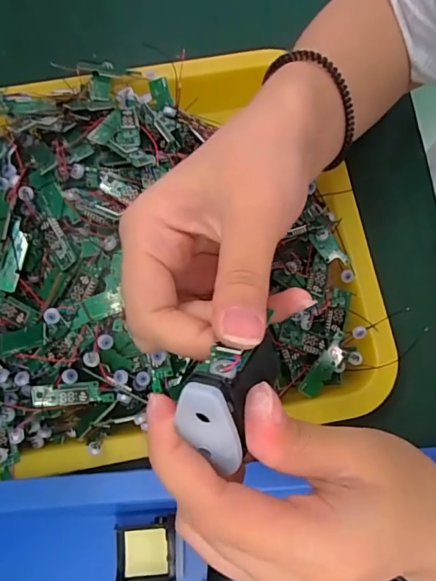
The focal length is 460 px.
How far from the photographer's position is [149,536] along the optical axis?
0.27m

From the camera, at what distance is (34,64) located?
0.49m

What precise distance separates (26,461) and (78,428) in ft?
0.11

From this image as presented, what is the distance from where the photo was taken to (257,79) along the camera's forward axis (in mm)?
348

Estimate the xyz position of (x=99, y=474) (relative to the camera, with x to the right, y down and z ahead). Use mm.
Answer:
(-67, 105, 252)

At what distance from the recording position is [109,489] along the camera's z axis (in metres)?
0.25

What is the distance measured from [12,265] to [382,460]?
0.708 feet

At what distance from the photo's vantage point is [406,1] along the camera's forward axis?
270mm

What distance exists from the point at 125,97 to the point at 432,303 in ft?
0.80

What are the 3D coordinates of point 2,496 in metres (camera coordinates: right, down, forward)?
(-0.118, 0.115, 0.246)

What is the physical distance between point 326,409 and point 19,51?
17.55 inches

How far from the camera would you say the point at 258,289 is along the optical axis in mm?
153

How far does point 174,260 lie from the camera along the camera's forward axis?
16.7cm

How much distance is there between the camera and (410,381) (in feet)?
1.01

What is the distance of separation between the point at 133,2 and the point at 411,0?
28.2 centimetres

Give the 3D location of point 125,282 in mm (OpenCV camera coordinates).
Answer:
(-33, -1, 167)

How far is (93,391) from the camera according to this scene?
255 millimetres

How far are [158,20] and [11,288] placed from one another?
0.34 metres
